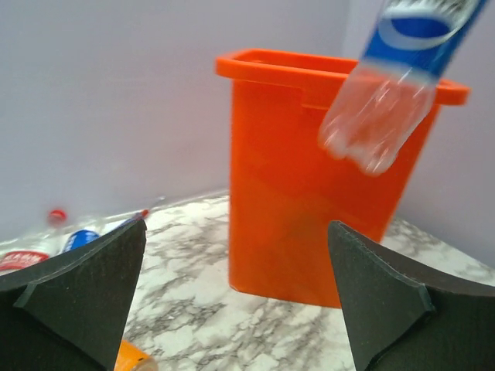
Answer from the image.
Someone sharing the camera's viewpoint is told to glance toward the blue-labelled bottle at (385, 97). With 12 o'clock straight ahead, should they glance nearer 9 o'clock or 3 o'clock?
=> 3 o'clock
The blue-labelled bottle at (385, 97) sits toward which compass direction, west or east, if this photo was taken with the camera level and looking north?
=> east
